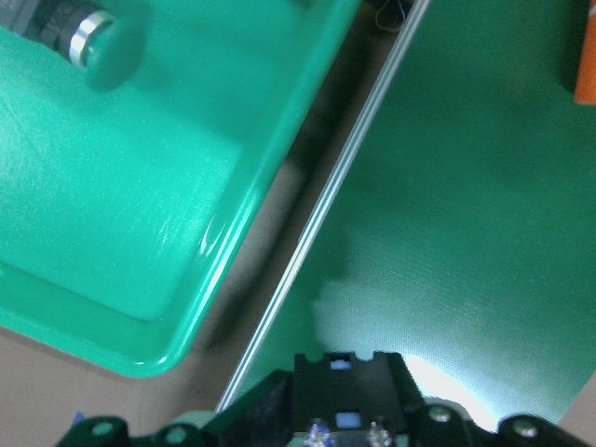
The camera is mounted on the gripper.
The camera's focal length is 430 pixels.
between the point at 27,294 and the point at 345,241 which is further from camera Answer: point at 27,294
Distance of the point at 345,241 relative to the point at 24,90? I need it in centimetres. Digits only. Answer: 18.4
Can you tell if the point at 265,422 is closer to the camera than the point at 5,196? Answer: Yes.
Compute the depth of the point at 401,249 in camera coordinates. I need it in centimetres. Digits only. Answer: 18.4
